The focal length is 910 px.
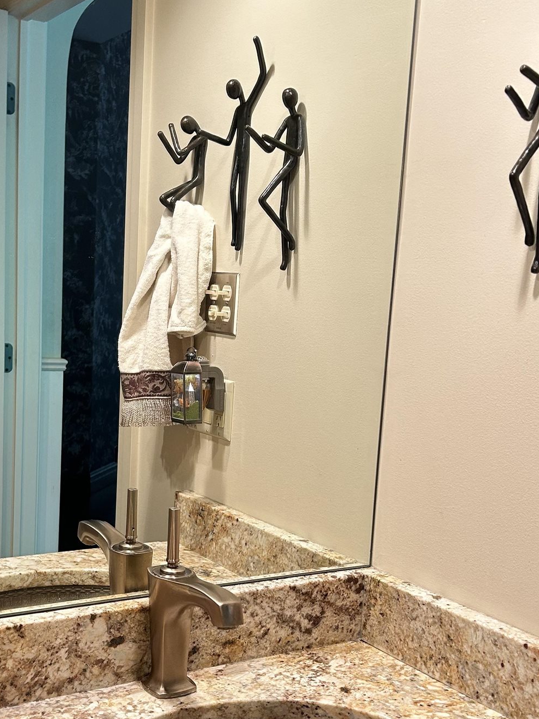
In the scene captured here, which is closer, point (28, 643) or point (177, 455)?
point (28, 643)

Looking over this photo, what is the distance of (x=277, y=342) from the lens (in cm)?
148

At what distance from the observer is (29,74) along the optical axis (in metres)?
1.11

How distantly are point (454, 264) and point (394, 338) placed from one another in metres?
0.16

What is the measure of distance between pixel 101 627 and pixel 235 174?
702mm

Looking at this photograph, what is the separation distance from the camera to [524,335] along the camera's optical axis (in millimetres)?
1252

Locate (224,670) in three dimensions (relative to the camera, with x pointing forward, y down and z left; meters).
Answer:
(1.28, 0.45, 0.06)

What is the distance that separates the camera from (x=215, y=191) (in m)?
1.39

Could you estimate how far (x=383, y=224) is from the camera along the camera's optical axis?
1.48m

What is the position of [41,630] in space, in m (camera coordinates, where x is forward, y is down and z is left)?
(1.14, 0.35, 0.29)

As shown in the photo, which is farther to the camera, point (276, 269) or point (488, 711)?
point (276, 269)

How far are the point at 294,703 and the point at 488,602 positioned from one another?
0.31m

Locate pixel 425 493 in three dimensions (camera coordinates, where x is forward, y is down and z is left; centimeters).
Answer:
(141, 21, -24)

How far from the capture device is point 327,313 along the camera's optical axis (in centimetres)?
151

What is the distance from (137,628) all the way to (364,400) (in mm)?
536

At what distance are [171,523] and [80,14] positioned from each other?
0.68 m

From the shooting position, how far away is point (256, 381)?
1.46m

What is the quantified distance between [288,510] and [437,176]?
0.57 meters

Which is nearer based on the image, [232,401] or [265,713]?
[265,713]

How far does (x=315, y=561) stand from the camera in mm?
1473

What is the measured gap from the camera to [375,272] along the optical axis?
4.89 ft
